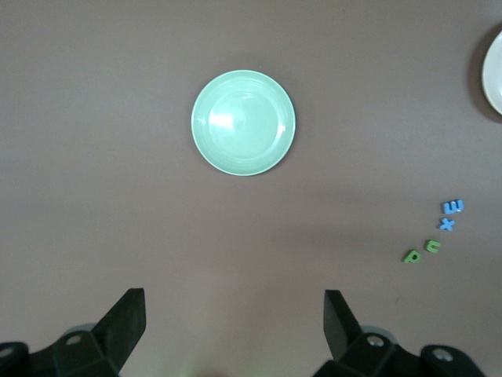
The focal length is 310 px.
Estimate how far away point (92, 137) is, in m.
0.618
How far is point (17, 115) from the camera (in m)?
0.614
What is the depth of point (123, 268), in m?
0.660
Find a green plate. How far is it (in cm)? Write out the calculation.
Position in the image: (243, 114)
Endpoints: (243, 70), (243, 175)
Apparent size = 175 − 70 = 105 px
Real size ≈ 20.0 cm
Distance = focal length × real size ÷ apparent size = 310 × 20.0 ÷ 105 = 59.0 cm
